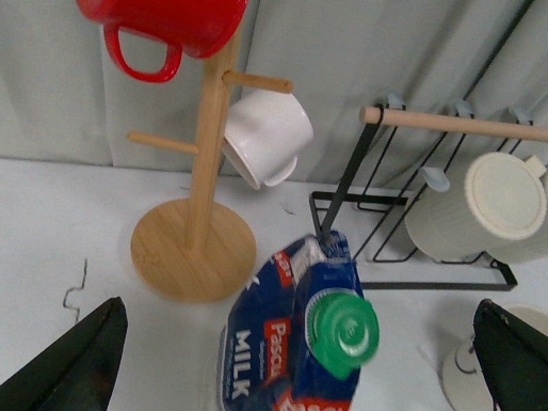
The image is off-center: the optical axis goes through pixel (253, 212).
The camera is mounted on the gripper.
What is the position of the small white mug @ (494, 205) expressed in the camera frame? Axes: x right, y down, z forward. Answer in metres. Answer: (0.191, -0.006, 0.336)
